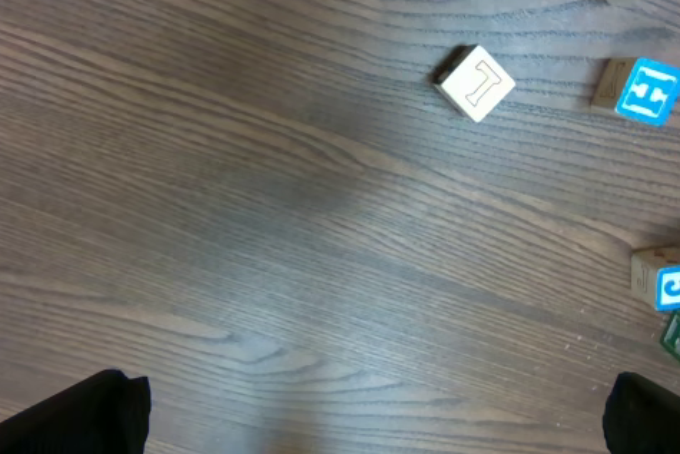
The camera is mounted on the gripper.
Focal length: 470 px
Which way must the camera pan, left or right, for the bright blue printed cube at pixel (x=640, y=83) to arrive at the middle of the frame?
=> right
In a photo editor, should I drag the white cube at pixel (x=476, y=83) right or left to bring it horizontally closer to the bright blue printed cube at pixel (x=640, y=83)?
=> right
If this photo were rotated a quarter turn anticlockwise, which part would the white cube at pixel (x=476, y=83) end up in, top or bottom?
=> top
